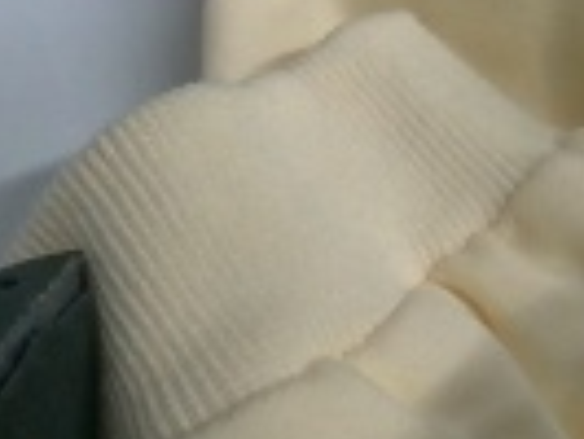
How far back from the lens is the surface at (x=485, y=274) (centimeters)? 13.0 centimeters
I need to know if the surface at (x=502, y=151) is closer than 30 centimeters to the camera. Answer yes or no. yes
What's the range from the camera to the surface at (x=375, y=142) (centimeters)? 12.6 centimeters
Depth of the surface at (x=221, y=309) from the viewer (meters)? 0.099 meters
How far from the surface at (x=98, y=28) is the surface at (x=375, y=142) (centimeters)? 5.7 centimeters
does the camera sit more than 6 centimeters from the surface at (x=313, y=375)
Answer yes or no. yes
